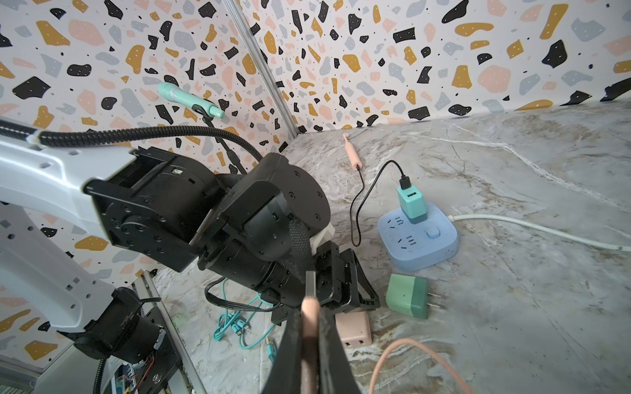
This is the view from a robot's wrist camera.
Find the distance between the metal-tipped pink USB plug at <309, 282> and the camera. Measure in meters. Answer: 0.108 meters
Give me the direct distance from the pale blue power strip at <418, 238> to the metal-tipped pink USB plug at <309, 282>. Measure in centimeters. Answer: 26.4 centimeters
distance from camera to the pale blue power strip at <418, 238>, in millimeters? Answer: 320 millimeters
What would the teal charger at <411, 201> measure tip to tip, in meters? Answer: 0.052 meters
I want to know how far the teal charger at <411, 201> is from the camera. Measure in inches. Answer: 12.4 inches
